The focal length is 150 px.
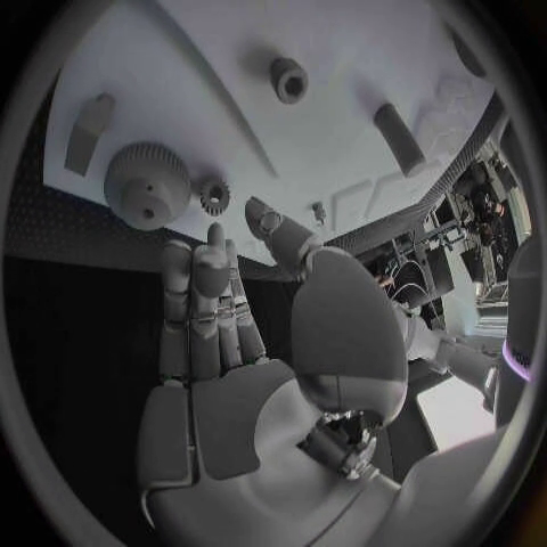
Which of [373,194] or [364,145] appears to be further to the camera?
[373,194]

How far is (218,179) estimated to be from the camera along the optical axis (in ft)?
0.34

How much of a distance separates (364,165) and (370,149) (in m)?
0.02

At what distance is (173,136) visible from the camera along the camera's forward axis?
6.3 centimetres

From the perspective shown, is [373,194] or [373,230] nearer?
[373,194]

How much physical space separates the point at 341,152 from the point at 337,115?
33 millimetres

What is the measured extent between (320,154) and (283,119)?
42 mm

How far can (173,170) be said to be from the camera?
7.0 cm

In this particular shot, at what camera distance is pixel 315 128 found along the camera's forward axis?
0.238 ft

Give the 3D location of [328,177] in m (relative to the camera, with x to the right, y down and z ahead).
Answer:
(0.059, -0.076, 0.133)

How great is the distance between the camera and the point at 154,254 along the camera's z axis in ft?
0.55

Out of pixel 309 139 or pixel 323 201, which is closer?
pixel 309 139

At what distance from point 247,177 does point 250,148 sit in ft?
0.08

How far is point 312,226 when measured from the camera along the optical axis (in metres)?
0.23

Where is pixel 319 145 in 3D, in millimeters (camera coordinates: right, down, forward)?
(34, -68, 85)

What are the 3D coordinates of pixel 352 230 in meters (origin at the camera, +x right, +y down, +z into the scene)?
(0.191, -0.078, 0.315)

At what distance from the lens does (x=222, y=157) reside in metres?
0.09

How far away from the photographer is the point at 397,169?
130 mm

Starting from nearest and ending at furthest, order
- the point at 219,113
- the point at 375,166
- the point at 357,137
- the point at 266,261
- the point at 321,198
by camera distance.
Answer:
the point at 219,113
the point at 357,137
the point at 375,166
the point at 321,198
the point at 266,261

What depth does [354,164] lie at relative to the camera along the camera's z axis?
0.393ft

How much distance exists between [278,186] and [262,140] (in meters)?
0.06

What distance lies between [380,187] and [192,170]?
20.9 cm

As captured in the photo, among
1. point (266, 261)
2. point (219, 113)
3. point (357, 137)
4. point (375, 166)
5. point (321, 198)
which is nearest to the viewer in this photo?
point (219, 113)
